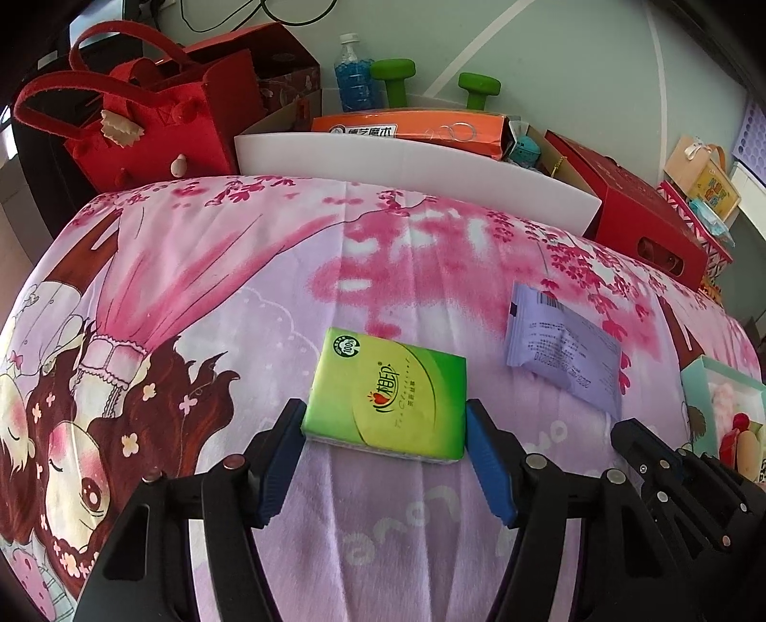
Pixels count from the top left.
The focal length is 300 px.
To grasp the green tissue pack, the gripper must open about 6.0 centimetres.
From the camera's viewpoint, the closer of the blue-filled bottle and the purple packet is the purple packet.
Measured from the camera, the red felt bag is 16.9 centimetres away.
